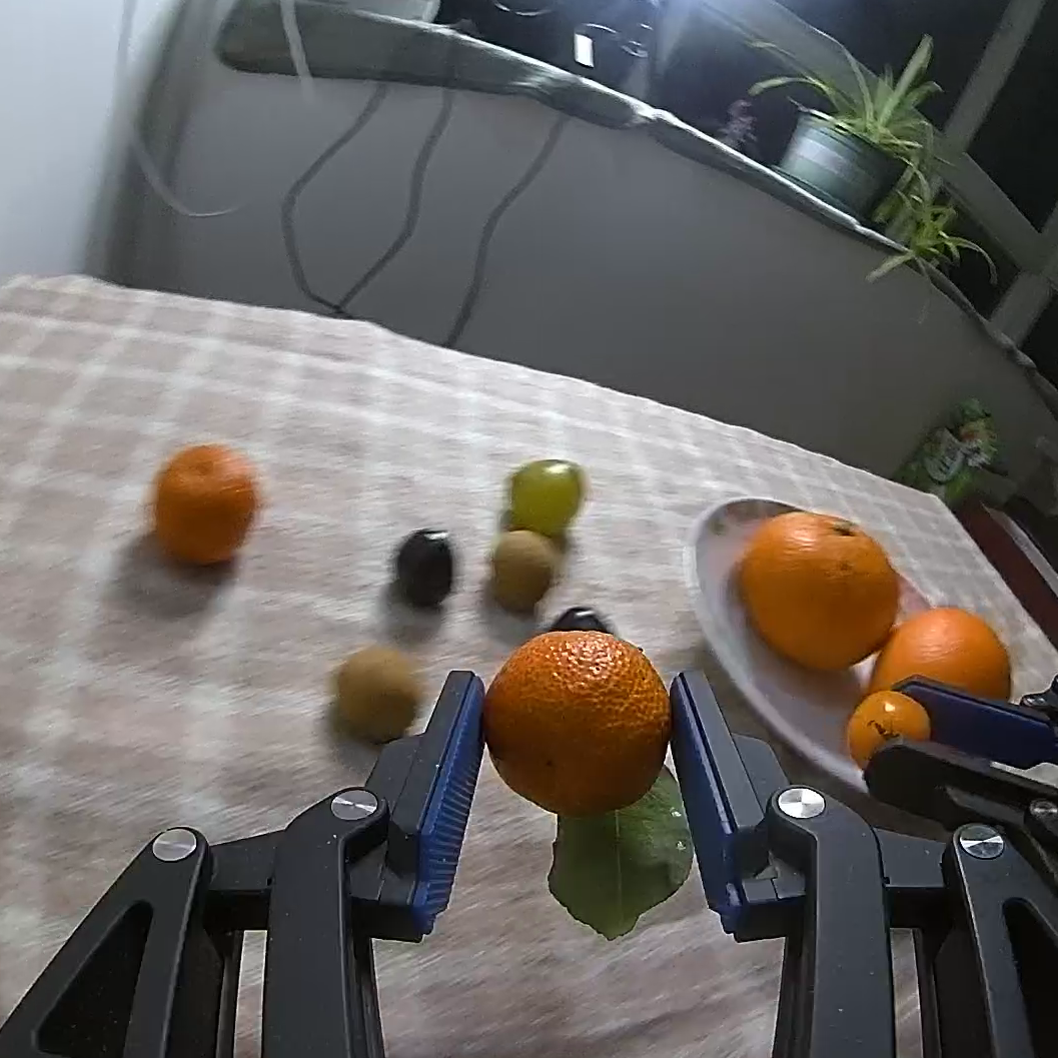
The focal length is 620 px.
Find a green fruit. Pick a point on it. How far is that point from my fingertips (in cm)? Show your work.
Where the fingertips would meet: at (578, 690), depth ≈ 13.1 cm
Green fruit: at (548, 489), depth ≈ 25.3 cm
Forward = object depth - fingertip depth = 25.3 - 13.1 = 12.2 cm
Right of the fingertips ≈ -1.3 cm
Down from the fingertips ≈ -5.1 cm
Distance = √(forward² + right² + down²) = √(12.2² + (-1.3)² + (-5.1)²) = 13.3 cm
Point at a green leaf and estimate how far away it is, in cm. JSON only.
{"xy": [620, 864], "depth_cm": 11.5}
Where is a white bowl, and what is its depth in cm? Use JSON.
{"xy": [803, 706], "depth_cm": 24.4}
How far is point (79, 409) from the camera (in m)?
0.19
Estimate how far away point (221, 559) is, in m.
0.18
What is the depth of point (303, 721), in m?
0.16
